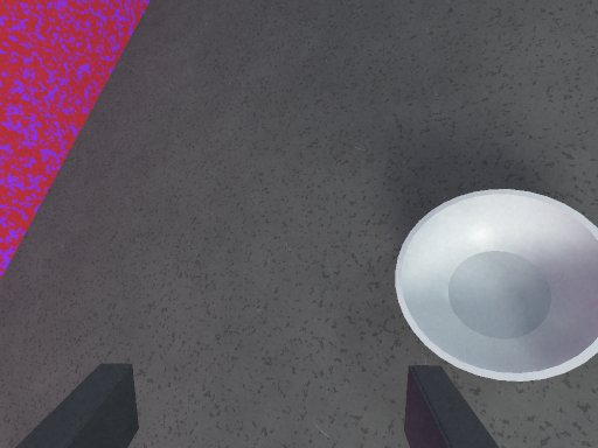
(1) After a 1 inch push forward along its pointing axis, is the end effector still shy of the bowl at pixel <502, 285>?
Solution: yes
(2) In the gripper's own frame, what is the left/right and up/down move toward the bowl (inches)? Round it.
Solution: You'd go 4 inches to the right and 0 inches up.
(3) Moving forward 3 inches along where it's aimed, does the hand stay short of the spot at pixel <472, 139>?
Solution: yes
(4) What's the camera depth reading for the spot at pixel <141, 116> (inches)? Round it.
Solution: Looks like 18 inches.
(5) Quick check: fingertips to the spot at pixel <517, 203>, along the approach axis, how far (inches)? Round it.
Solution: Roughly 3 inches ahead of the tips.
